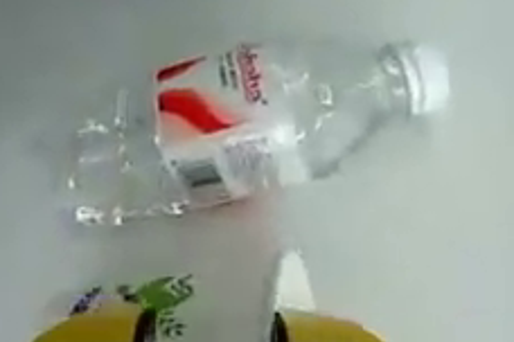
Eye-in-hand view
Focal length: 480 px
### How wide is the bottle, so I know how far to open the claw? A rough figure will do.
6 centimeters

### What depth would a depth sensor at the camera report for the bottle? A rough figure will do.
17 centimeters

